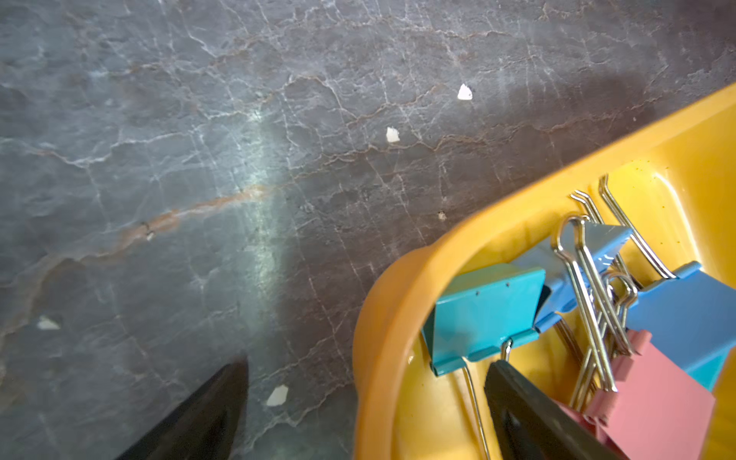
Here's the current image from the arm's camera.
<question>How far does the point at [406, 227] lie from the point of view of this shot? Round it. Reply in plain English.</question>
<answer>Roughly 5 inches.</answer>
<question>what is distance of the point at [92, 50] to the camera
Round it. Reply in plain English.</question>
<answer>4 inches, roughly.</answer>
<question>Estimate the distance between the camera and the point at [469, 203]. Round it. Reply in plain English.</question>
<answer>Maybe 5 inches.</answer>
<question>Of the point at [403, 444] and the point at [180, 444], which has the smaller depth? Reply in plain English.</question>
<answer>The point at [180, 444] is in front.</answer>
